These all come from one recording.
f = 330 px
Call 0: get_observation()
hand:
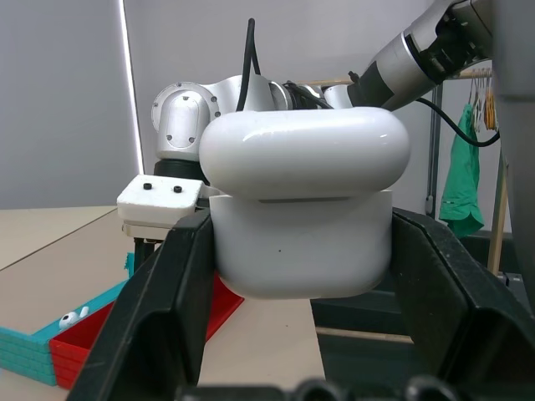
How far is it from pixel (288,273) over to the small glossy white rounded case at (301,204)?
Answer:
Roughly 19 mm.
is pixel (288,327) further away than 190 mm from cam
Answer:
Yes.
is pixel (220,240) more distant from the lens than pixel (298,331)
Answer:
No.
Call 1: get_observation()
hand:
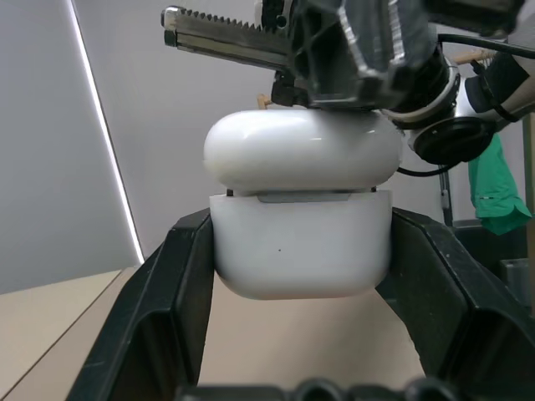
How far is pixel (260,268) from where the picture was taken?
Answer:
Roughly 83 mm.
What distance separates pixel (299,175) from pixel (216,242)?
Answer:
Roughly 31 mm.
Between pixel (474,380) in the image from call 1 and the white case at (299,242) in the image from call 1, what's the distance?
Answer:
Roughly 45 mm.
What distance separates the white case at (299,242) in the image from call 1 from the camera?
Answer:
Roughly 82 mm.
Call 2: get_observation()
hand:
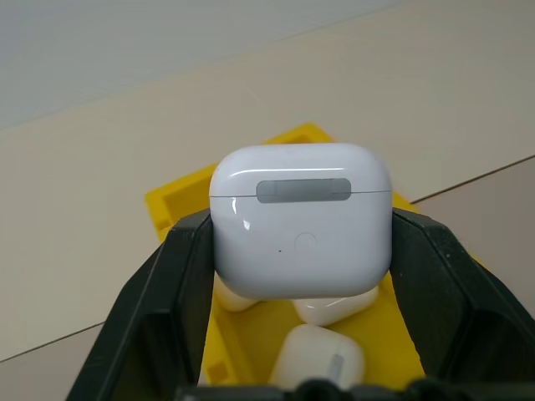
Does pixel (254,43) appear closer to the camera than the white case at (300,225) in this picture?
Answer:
No.
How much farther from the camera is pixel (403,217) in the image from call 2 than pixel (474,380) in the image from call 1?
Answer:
29 mm.
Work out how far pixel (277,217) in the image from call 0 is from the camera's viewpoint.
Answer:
Roughly 86 mm.
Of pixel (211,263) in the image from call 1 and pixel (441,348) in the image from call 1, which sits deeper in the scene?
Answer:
Pixel (211,263) in the image from call 1.
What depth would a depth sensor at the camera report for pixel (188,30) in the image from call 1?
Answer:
Roughly 101 mm.
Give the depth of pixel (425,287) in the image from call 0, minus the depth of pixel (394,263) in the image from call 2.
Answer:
-21 mm.
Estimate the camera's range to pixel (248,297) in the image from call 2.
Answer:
Roughly 90 mm.
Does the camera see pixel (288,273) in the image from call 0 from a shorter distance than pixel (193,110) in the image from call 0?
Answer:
Yes.
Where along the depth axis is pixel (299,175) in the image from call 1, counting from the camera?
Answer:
Roughly 76 mm.
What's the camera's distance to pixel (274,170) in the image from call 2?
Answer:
Roughly 86 mm.
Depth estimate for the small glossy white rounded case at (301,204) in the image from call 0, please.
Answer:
Roughly 86 mm.
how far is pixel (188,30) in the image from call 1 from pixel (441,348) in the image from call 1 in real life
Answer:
Roughly 108 mm.
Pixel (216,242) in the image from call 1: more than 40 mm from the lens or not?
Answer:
Yes.
